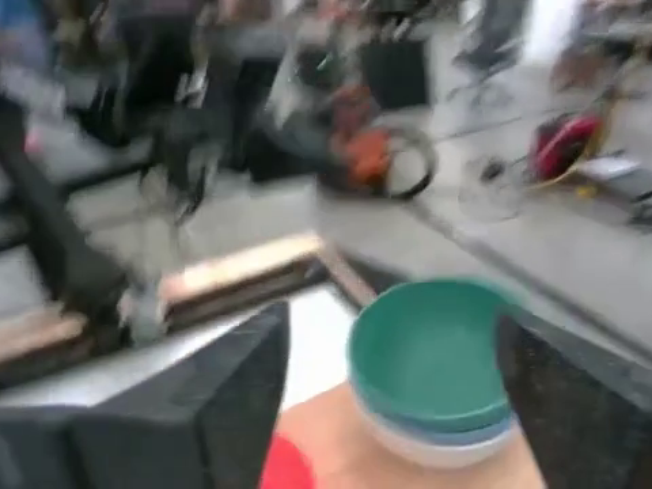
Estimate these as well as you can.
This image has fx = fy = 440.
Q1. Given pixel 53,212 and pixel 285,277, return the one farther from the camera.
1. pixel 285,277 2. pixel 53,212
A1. 1. pixel 285,277

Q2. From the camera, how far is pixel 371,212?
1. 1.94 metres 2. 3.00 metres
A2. 2. 3.00 metres

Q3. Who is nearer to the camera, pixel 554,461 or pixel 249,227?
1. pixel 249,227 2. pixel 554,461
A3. 2. pixel 554,461

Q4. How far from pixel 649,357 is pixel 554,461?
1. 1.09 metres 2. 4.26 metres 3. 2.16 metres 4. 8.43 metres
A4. 3. 2.16 metres

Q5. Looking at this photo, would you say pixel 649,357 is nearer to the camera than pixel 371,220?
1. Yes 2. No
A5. 1. Yes

